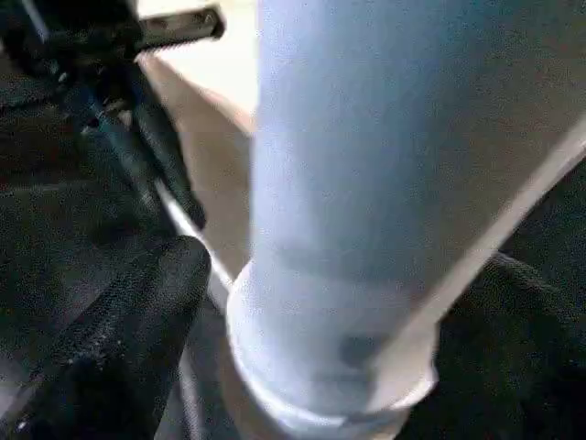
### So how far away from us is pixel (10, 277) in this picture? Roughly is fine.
approx. 26 cm

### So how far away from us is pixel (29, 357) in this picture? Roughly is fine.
approx. 22 cm

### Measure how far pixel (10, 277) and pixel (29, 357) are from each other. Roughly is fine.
approx. 7 cm

